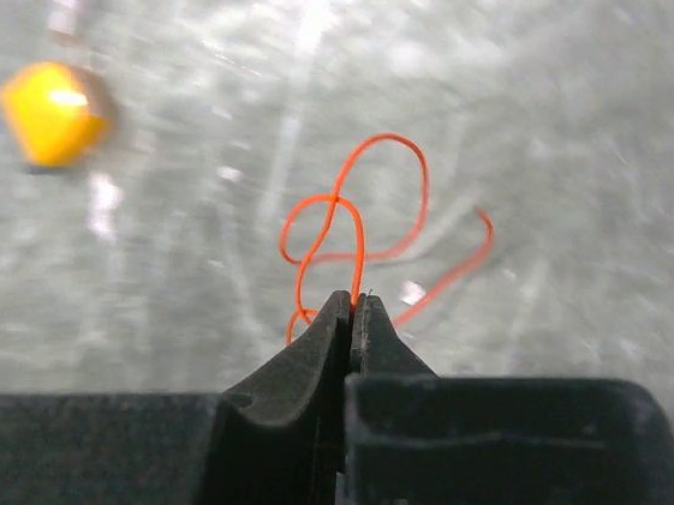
Can you estimate how wide the yellow block actually is? A rough figure will do. Write numbers in words.
Answer: five centimetres
